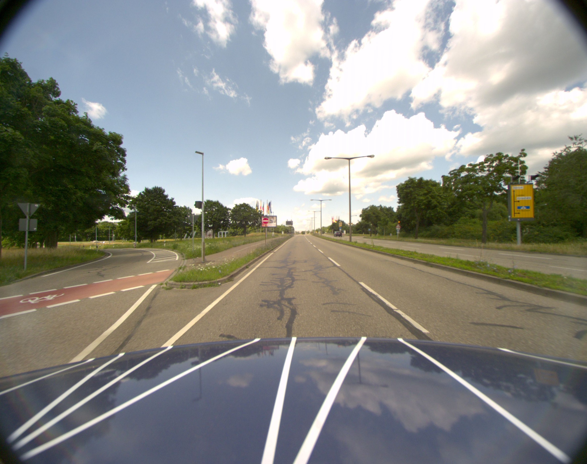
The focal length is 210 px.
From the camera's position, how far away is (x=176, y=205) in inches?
2278

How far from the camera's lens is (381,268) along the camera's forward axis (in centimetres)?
924

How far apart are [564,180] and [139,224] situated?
74.1m

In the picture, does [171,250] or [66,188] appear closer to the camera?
[66,188]

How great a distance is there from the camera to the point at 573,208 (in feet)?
62.8

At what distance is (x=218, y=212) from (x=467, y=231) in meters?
64.5

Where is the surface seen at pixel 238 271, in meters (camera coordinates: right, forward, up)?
(-2.33, 8.49, -1.53)

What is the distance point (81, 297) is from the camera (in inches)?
243

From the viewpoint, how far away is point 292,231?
256 ft

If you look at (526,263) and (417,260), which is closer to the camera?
(417,260)

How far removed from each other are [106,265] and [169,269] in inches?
267

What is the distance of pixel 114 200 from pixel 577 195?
48.1 meters

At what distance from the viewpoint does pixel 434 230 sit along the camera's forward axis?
38694 millimetres

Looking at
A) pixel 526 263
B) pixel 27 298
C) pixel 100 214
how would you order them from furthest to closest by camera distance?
1. pixel 100 214
2. pixel 526 263
3. pixel 27 298

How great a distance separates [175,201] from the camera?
57281 mm

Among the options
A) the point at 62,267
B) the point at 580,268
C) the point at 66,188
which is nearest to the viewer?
the point at 580,268

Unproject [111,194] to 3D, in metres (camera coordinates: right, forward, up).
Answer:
(-19.42, 21.92, 4.25)

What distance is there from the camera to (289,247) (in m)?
22.5

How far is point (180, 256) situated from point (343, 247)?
15176 millimetres

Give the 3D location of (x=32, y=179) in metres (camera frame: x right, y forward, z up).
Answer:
(-15.62, 12.30, 3.29)

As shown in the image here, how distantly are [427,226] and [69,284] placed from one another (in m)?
54.8

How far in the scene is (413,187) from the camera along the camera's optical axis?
31.4m

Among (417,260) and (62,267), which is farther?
(62,267)
